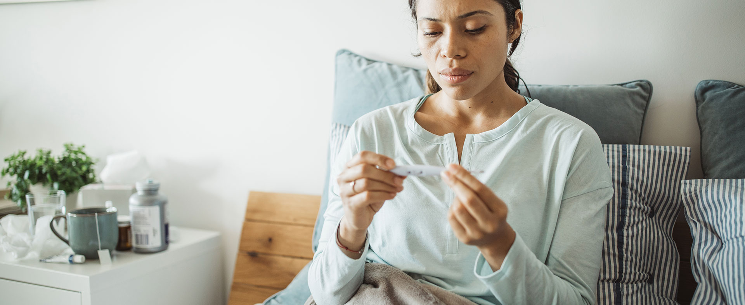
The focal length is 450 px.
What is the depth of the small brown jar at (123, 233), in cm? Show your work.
Opposite edges: (125, 215), (123, 251)
True span ≈ 10.9 cm
Span in pixels = √((125 - 123)² + (251 - 215)²) = 36 px
Depth = focal length · true span / span in pixels = 450 · 10.9 / 36 = 136.2 cm
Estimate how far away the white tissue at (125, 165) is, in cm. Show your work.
Opposite edges: (99, 176), (149, 167)
True span ≈ 18.5 cm
Span in pixels = √((149 - 99)² + (176 - 167)²) = 51 px
Depth = focal length · true span / span in pixels = 450 · 18.5 / 51 = 163.2 cm
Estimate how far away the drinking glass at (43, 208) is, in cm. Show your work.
Opposite edges: (33, 191), (33, 235)
True span ≈ 13.3 cm
Span in pixels = 235 - 191 = 44 px
Depth = focal length · true span / span in pixels = 450 · 13.3 / 44 = 136.0 cm
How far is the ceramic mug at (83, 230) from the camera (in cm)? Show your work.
Opposite edges: (50, 227), (118, 227)
True span ≈ 18.8 cm
Span in pixels = 118 - 50 = 68 px
Depth = focal length · true span / span in pixels = 450 · 18.8 / 68 = 124.4 cm
